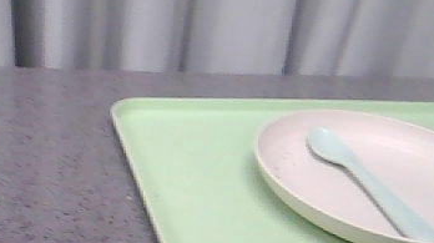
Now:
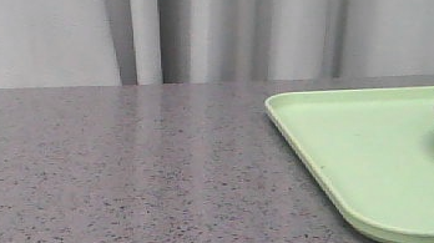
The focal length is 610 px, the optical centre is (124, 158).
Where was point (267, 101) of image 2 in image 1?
[113, 109]
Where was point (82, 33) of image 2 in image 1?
out of view
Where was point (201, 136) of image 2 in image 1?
[49, 145]
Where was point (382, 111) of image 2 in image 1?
[216, 122]
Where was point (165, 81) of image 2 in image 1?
[18, 63]
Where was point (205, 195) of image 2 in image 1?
[47, 227]
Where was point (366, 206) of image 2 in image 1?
out of view
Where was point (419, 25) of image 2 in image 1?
[257, 28]
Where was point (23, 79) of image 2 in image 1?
out of view
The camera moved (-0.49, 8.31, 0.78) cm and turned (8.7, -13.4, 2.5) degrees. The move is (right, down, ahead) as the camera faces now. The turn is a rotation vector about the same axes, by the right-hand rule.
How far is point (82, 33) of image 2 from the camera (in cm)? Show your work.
Same point in image 1: out of view, so can't triangulate
Depth ≈ 63.1 cm
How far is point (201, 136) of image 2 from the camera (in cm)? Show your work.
Same point in image 1: (49, 145)
Lens distortion: small
Corrected for the turn = (49, 145) rotated by (-8.7, 13.4, -2.5) degrees = (194, 239)
Disparity in y = 239 - 136 = 103 px
Pixels from centre = 239 - 158 = 81 px
Depth = (focal length × move down - pixels from centre × move ahead) / disparity = (610 × 8.31 - 81 × 0.78) / 103 = (5069.1 - 63.18) / 103 = 5005.92 / 103 = 48.6 cm
